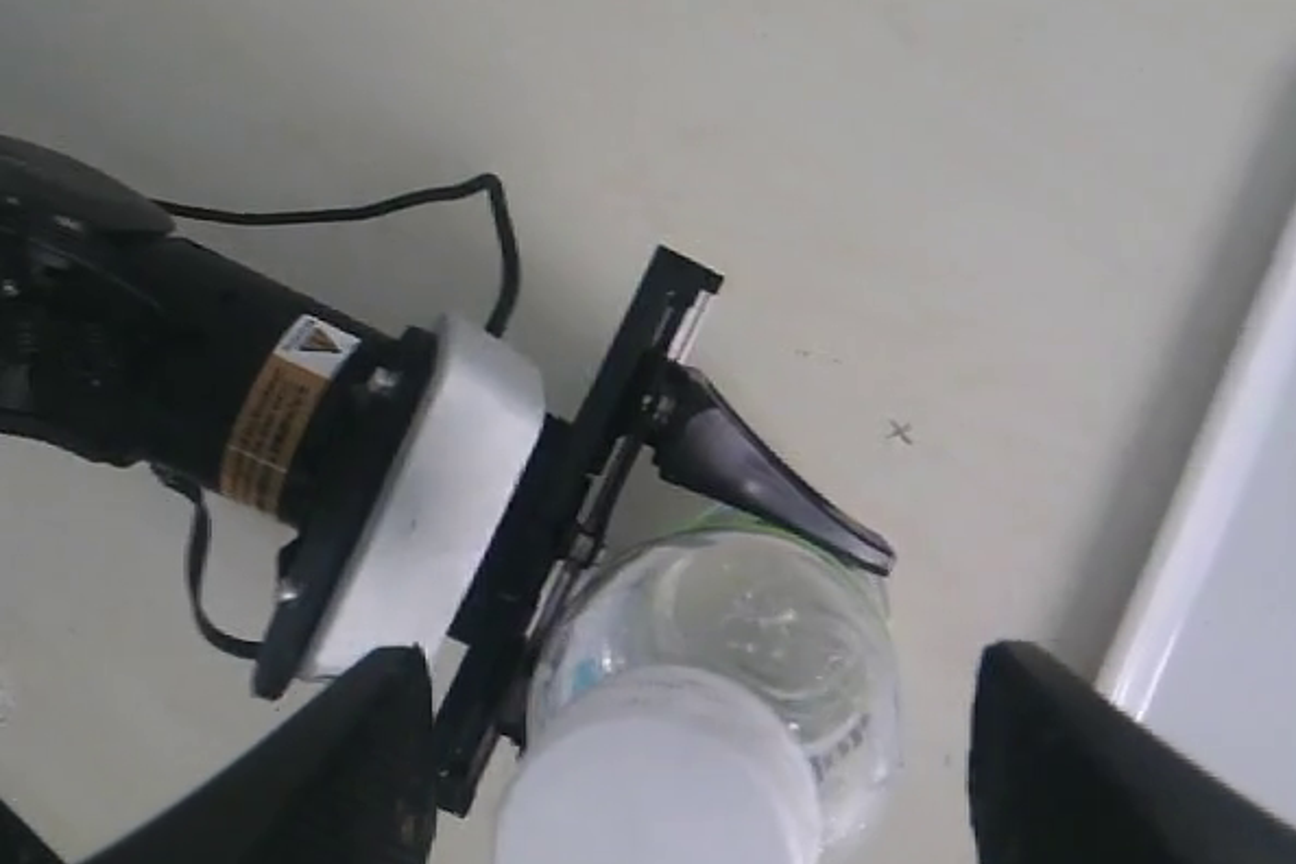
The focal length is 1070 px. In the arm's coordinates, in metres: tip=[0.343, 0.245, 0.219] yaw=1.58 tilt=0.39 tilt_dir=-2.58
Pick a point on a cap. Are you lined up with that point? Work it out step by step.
Cap: at (657, 830)
Where the gripper would land: (730, 689)
Gap right in the picture ≈ -0.006 m
Gap up in the picture ≈ -0.014 m
Picture right, in the arm's axes = (cos(yaw), sin(yaw)) = (cos(1.58), sin(1.58)) = (-0.009, 1.000)
Picture up, in the arm's axes = (-sin(yaw), cos(yaw)) = (-1.000, -0.009)
Move = gap right · picture right + gap up · picture up = -0.006 · (-0.009, 1.000) + (-0.014) · (-1.000, -0.009) = (0.014, -0.006) m
New position = tip + move = (0.343, 0.245) + (0.014, -0.006) = (0.357, 0.239) m
Length of the move = √(0.014² + (-0.006)²) = 0.015 m
Lined up (within 0.02 m)? 0.015 < 0.02, so yes
